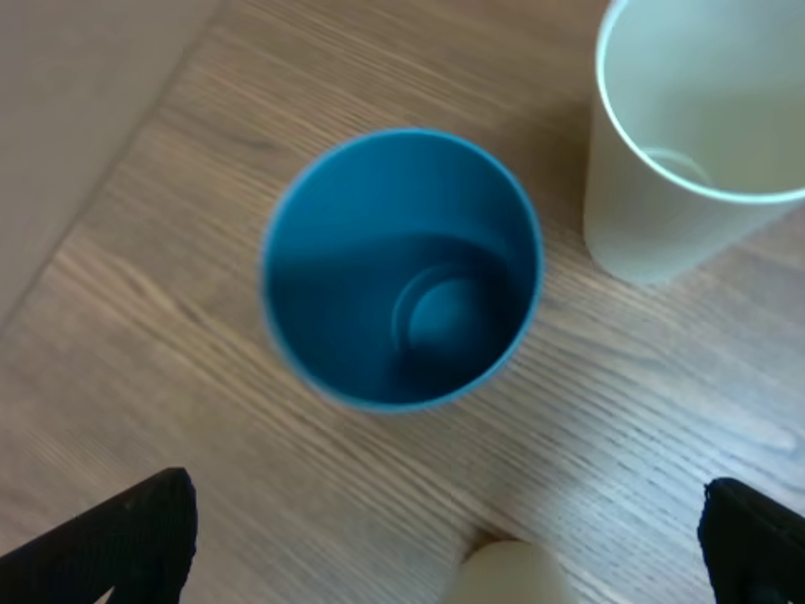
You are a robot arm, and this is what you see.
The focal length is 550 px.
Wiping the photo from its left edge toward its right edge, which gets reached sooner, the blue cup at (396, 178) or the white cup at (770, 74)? the blue cup
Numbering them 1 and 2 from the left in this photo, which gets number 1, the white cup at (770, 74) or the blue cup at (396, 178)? the blue cup
